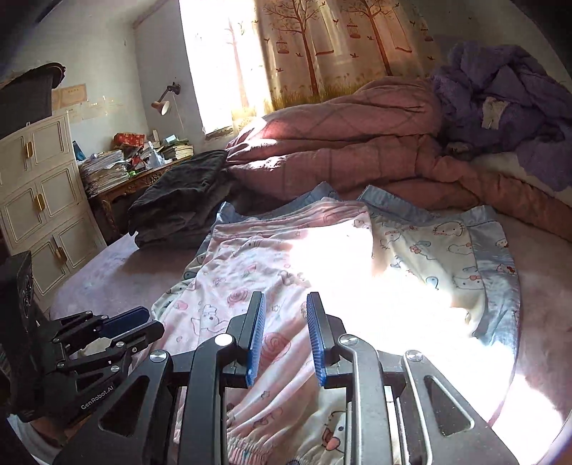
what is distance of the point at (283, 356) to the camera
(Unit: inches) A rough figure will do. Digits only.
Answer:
6
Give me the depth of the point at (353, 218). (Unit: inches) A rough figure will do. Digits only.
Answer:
13
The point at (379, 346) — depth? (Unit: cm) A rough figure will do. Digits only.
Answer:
14
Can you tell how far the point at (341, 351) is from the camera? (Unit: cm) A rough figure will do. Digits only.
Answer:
7
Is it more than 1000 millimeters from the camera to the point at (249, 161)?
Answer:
no
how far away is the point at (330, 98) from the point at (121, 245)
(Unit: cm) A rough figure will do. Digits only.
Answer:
130
